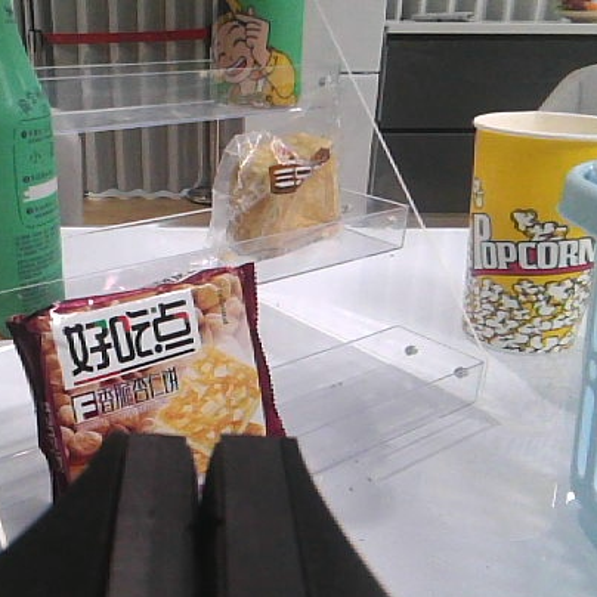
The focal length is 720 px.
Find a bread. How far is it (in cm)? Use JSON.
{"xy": [281, 183], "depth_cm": 45.5}
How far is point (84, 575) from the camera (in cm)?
7.8
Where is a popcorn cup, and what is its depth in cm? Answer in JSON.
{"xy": [541, 229], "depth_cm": 54.2}
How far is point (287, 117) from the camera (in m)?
0.56
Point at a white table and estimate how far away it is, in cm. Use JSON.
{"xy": [439, 532], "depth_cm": 39.2}
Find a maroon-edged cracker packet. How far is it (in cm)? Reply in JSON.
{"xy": [155, 373], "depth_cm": 37.0}
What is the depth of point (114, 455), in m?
0.11
